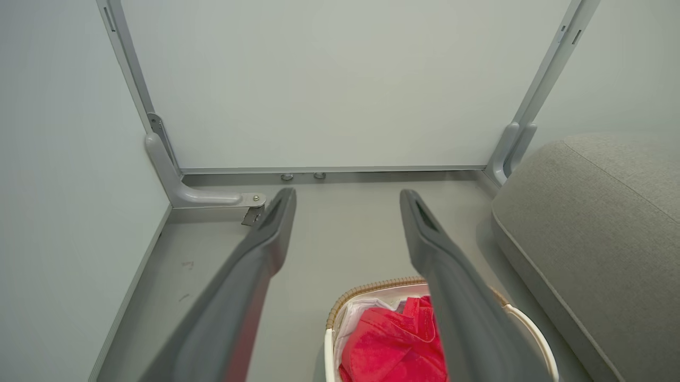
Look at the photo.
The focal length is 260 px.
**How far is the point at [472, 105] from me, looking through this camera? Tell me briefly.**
Relative to the camera, the point at [472, 105] sits at a depth of 70.6 centimeters.

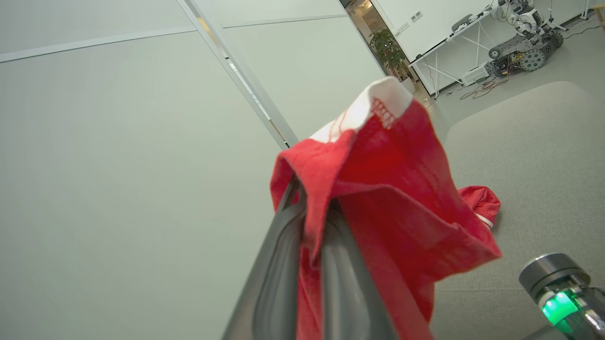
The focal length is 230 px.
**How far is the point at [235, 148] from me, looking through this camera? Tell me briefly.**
Relative to the camera, the point at [235, 148] sits at a depth of 65.5 centimeters.

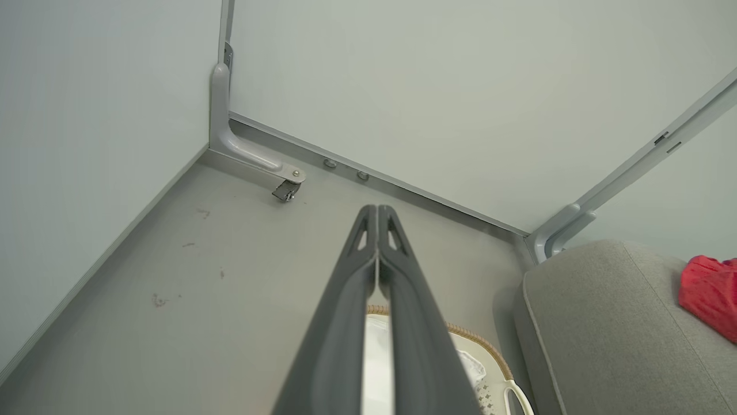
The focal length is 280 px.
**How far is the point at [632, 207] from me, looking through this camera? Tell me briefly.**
Relative to the camera, the point at [632, 207] sits at a depth of 77.3 centimeters.

